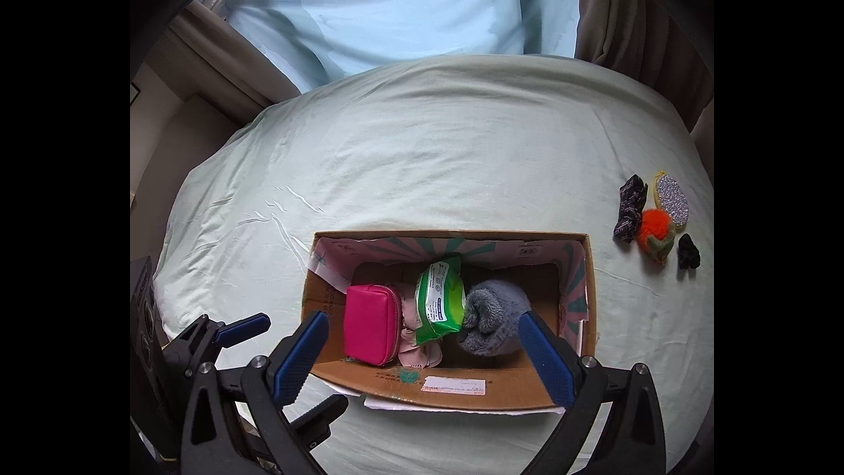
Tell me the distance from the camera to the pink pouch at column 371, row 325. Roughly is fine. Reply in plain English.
The depth is 10 inches.
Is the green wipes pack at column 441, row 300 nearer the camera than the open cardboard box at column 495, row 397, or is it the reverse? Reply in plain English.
The nearer one is the open cardboard box.
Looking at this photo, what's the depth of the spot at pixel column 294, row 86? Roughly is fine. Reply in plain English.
It's 28 inches away.
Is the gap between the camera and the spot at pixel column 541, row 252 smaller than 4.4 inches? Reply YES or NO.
NO
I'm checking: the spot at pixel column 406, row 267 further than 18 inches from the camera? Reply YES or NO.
NO
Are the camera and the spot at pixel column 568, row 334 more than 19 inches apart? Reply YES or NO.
NO
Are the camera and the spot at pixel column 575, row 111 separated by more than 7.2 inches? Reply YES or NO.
YES
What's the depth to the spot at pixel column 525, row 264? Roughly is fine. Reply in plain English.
It's 10 inches away.
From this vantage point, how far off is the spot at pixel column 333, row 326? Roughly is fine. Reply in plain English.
I'd estimate 11 inches.
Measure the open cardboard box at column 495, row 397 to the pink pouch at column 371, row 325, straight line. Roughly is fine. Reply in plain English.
roughly 6 inches
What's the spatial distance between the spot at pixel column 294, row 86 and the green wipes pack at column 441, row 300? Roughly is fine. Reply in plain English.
Straight line: 44 inches.
